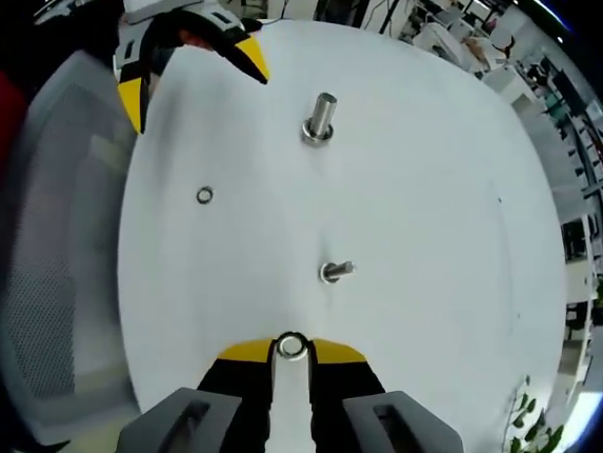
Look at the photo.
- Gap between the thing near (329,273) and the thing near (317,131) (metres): 0.132
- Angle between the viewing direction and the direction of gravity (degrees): 18
